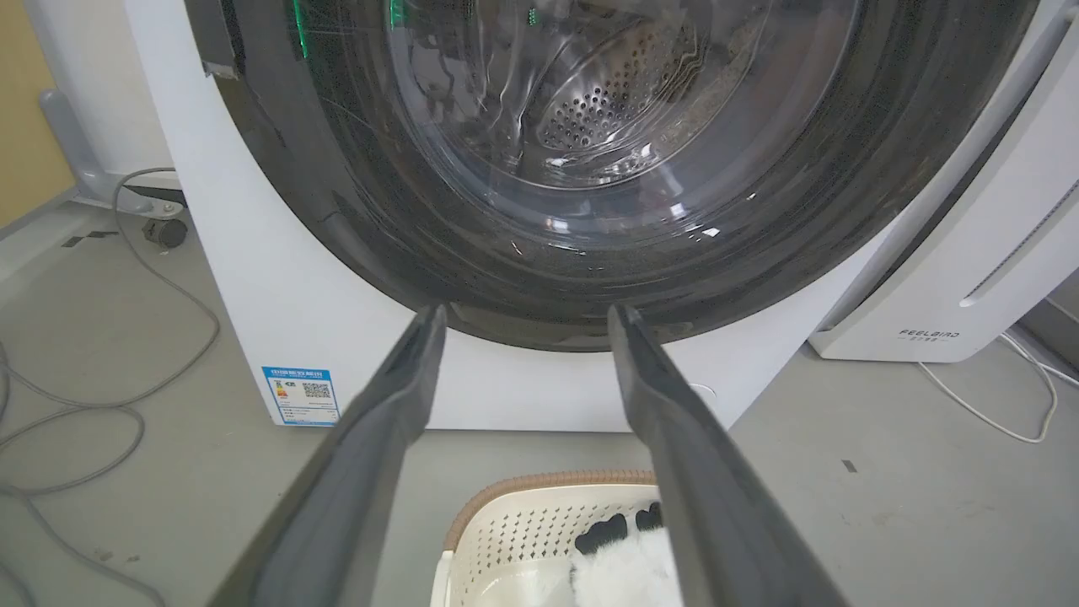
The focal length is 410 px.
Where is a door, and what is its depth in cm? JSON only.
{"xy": [540, 287], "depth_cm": 34.4}
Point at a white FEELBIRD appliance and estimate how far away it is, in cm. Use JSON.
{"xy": [968, 279], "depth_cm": 64.2}
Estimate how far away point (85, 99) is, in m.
0.699
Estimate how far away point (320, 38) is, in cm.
23.5
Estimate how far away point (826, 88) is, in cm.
28.4
